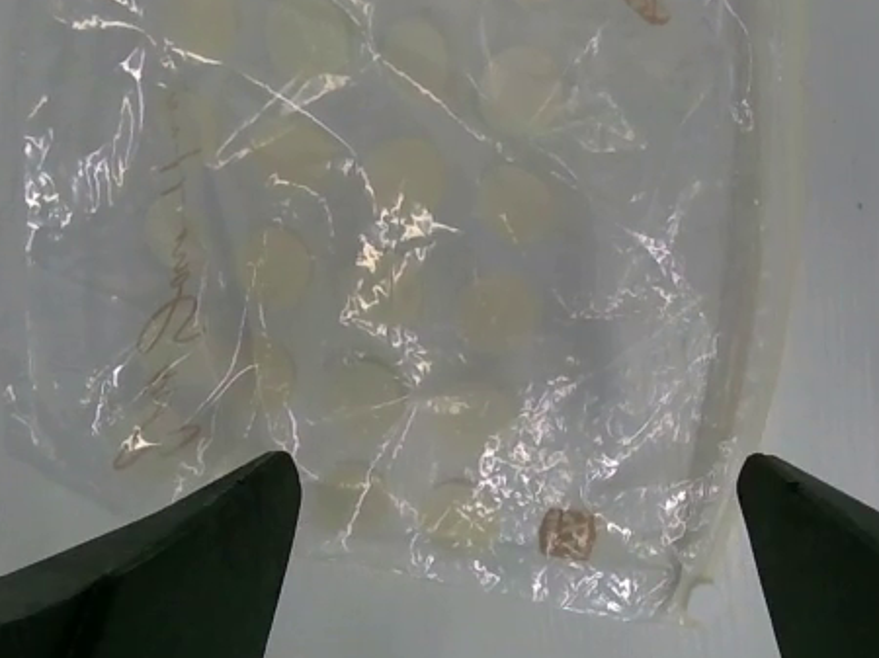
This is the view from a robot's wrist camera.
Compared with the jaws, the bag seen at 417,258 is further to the left in the image.
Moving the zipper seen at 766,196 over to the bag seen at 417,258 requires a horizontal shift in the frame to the left.
